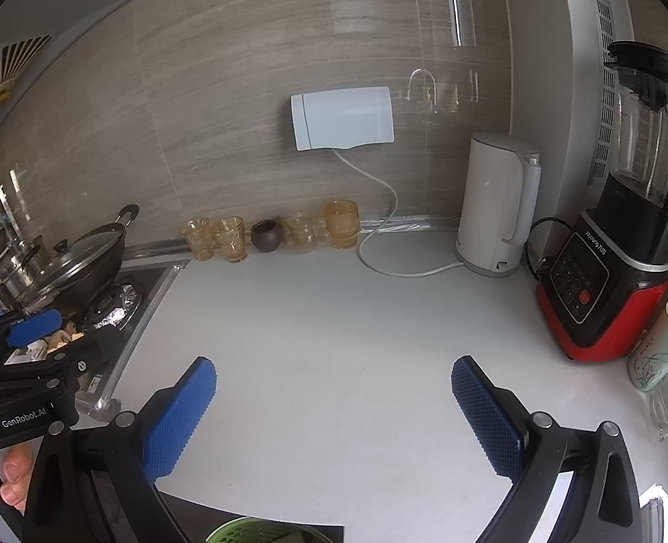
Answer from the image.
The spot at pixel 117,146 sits 53 cm from the camera.
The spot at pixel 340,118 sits 47 cm from the camera.
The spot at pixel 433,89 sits 47 cm from the camera.
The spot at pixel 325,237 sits 63 cm from the camera.
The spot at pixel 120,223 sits 57 cm from the camera.
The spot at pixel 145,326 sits 50 cm from the camera.
